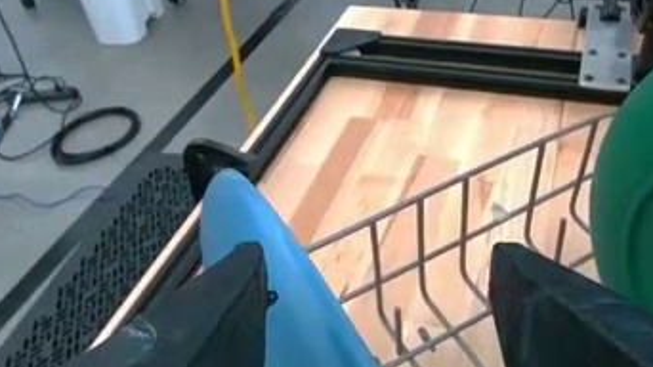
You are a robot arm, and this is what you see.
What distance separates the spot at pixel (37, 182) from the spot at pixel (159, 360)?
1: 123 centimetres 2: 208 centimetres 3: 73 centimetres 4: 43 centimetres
2
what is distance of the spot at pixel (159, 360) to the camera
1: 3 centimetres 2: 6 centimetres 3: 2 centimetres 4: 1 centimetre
2
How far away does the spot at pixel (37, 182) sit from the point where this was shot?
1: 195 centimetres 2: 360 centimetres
1
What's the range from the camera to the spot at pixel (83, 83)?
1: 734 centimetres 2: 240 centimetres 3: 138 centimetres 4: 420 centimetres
2
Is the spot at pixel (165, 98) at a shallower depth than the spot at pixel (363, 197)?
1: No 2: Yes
1
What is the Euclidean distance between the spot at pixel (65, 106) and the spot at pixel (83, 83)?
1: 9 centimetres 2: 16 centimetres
2
